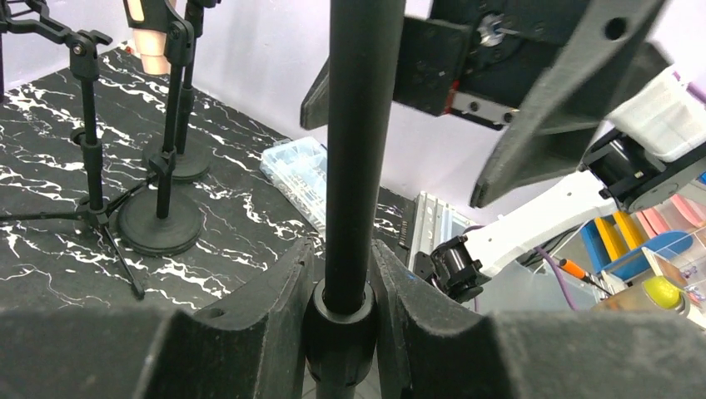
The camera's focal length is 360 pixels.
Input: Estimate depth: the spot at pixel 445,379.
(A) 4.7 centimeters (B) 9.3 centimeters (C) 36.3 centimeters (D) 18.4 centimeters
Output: (A) 4.7 centimeters
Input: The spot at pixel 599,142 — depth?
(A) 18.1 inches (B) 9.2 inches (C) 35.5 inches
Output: (A) 18.1 inches
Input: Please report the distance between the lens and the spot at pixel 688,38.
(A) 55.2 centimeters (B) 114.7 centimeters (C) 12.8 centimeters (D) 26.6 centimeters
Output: (A) 55.2 centimeters
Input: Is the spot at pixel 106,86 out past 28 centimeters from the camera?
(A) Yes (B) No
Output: (A) Yes
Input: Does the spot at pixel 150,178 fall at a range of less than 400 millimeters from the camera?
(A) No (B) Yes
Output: (A) No
